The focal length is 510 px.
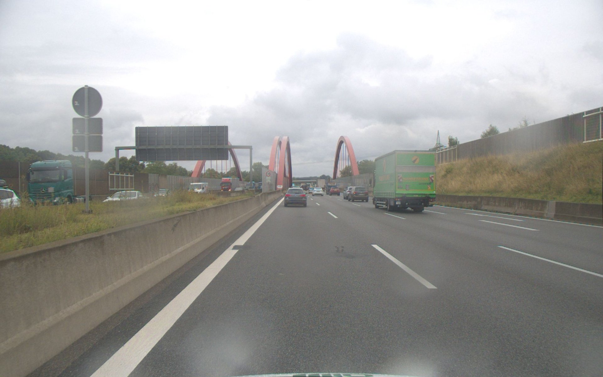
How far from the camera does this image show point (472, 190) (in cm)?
4910

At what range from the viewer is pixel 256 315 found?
6101mm

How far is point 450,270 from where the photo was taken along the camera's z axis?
963 centimetres

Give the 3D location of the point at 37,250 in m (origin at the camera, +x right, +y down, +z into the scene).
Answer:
(-2.45, 0.56, 4.61)

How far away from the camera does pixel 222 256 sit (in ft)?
36.5

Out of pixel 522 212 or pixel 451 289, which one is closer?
pixel 451 289

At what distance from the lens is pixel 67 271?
503 cm

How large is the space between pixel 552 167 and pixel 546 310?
3531cm

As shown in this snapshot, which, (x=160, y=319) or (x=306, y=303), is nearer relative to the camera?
(x=160, y=319)

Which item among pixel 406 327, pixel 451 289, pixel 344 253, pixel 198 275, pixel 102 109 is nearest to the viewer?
pixel 406 327

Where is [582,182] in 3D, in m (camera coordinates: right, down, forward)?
(17.08, -0.20, 31.43)

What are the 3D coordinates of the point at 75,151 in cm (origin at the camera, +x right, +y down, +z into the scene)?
(-587, -81, 1290)

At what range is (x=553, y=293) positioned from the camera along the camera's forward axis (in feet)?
24.6

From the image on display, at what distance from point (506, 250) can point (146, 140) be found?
71.0 meters

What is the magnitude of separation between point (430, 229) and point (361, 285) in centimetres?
1153

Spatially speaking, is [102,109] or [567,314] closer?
[567,314]

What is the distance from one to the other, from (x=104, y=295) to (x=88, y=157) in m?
7.98

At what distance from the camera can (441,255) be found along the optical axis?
1168 cm

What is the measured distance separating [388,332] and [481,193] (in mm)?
43481

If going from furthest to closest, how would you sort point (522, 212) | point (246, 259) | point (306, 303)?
point (522, 212), point (246, 259), point (306, 303)

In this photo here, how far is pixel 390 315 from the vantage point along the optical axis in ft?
20.2

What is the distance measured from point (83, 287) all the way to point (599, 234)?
1785 centimetres

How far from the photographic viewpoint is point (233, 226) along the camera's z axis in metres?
17.6
